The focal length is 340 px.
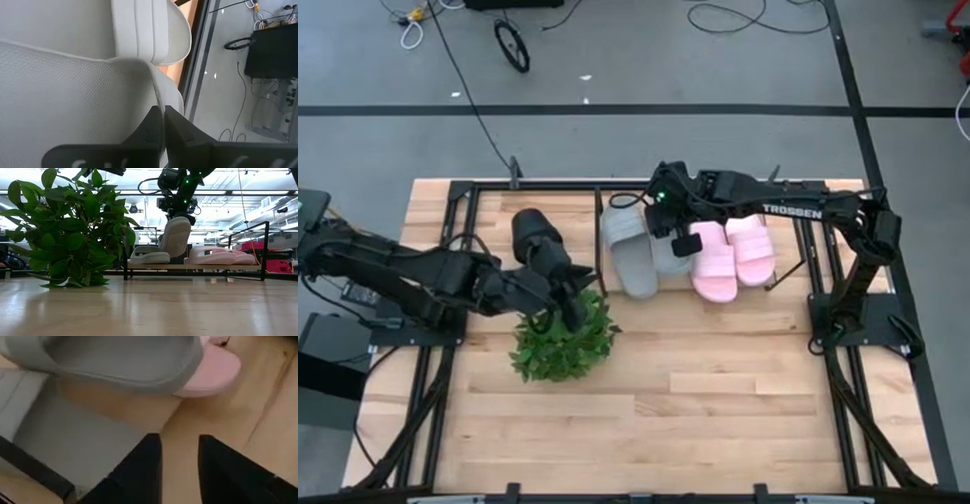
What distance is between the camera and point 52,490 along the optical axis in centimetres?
20.4

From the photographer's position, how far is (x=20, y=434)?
32.0cm

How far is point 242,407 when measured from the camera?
49.3 centimetres

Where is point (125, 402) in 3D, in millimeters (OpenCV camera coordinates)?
(-29, -22, 422)

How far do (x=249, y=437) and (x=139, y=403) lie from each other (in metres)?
0.160

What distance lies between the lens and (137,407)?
1.377 feet

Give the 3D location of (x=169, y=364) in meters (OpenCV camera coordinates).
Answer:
(0.019, -0.051, 0.312)

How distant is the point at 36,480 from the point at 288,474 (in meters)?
0.338

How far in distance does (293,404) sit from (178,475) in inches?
8.61

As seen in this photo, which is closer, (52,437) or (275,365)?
(52,437)

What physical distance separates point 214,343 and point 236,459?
1.353 feet

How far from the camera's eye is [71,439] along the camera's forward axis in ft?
1.147

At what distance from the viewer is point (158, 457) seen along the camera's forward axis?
0.089 meters

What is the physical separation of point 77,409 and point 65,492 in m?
0.176

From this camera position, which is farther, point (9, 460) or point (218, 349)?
point (218, 349)

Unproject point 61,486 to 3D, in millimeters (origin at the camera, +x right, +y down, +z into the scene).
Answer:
(-52, 39, 205)

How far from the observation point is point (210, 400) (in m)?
0.493

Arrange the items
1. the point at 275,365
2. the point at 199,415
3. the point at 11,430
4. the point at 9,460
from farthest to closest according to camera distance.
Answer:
the point at 275,365 → the point at 199,415 → the point at 11,430 → the point at 9,460

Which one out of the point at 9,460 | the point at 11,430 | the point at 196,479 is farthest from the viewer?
the point at 196,479

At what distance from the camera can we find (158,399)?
431mm

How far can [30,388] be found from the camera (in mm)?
338

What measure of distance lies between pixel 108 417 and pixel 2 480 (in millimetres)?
136
